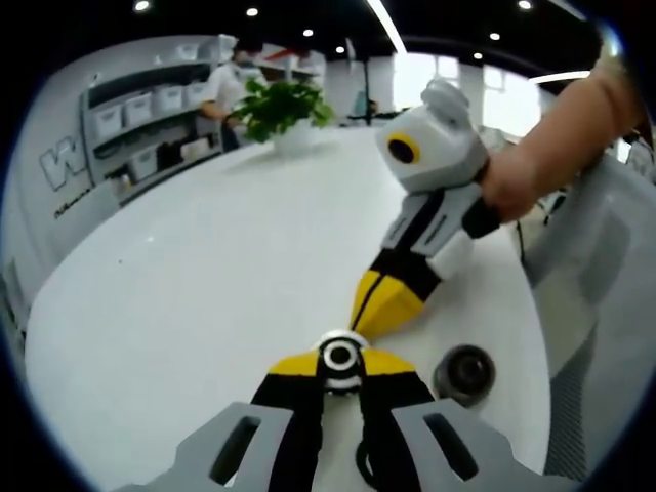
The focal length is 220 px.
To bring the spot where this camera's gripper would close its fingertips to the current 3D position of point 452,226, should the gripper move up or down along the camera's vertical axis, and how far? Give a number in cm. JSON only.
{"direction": "up", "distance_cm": 7.5}

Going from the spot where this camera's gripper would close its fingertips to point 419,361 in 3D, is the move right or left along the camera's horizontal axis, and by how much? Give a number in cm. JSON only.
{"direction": "right", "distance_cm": 5.5}

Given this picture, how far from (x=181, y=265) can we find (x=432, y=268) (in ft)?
0.919

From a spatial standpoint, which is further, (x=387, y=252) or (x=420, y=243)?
(x=387, y=252)

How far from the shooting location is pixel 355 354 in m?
0.121

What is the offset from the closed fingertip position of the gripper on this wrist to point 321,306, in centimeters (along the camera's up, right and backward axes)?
(1.3, -1.6, -6.2)

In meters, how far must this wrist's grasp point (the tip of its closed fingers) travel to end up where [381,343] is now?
0.043

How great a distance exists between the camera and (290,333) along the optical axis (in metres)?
0.157

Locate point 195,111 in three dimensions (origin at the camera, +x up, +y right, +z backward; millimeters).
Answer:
(1416, -1413, -1503)

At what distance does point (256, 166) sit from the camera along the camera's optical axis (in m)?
0.616

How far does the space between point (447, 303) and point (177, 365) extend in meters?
0.235

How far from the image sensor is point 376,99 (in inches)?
154.63

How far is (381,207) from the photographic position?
318mm

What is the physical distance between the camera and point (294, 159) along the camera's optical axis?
639 millimetres

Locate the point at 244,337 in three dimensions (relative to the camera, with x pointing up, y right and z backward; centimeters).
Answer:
(-6.8, -7.3, -15.3)

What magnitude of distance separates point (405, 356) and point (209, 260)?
9.34 inches

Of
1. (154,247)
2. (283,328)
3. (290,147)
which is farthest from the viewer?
(290,147)

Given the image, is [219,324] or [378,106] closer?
[219,324]

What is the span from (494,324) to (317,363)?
0.498 feet

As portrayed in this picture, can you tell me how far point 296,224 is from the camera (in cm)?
29.0

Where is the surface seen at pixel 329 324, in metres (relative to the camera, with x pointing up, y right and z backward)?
(-0.056, -0.005, -0.163)

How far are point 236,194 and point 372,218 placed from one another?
1.005ft

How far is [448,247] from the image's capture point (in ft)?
0.400

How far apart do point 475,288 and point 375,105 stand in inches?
193.42

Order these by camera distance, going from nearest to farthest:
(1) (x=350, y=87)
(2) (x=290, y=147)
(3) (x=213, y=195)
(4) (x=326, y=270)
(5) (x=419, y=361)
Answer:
1. (5) (x=419, y=361)
2. (4) (x=326, y=270)
3. (3) (x=213, y=195)
4. (2) (x=290, y=147)
5. (1) (x=350, y=87)

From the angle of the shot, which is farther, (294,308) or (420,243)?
(294,308)

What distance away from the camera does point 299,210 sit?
325 millimetres
